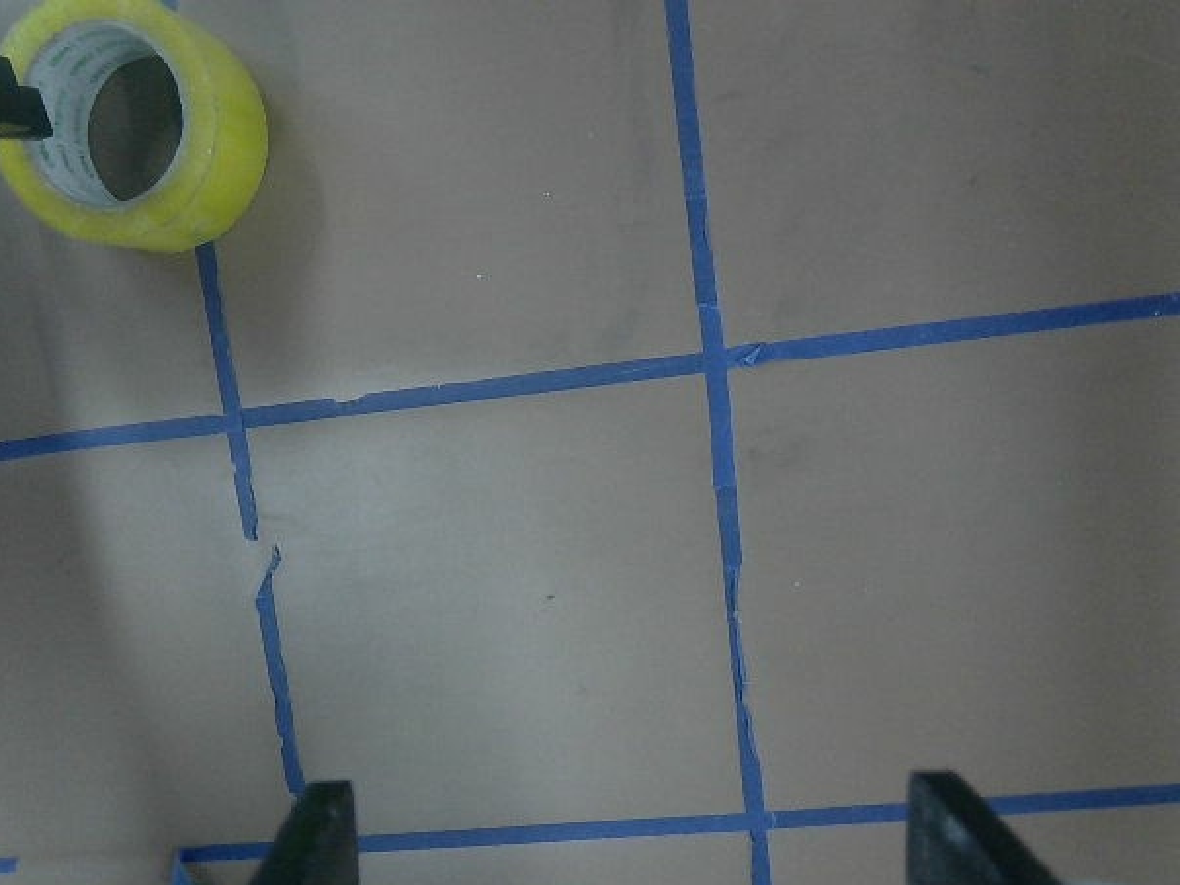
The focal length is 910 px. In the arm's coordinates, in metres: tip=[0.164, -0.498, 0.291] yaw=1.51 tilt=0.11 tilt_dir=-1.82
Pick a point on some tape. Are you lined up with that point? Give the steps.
Tape: at (145, 137)
Spot straight below the gripper: (649, 528)
Error right in the picture ≈ -0.249 m
Error up in the picture ≈ 0.200 m
Picture right, in the arm's axes = (cos(yaw), sin(yaw)) = (cos(1.51), sin(1.51)) = (0.061, 0.998)
Picture up, in the arm's axes = (-sin(yaw), cos(yaw)) = (-0.998, 0.061)
Move = error right × picture right + error up × picture up = -0.249 × (0.061, 0.998) + 0.200 × (-0.998, 0.061) = (-0.215, -0.236) m
Target = tip + move = (0.164, -0.498) + (-0.215, -0.236) = (-0.051, -0.734) m
Length of the move = √((-0.215)² + (-0.236)²) = 0.319 m
Lined up (within 0.02 m)? 0.319 ≥ 0.02, so no
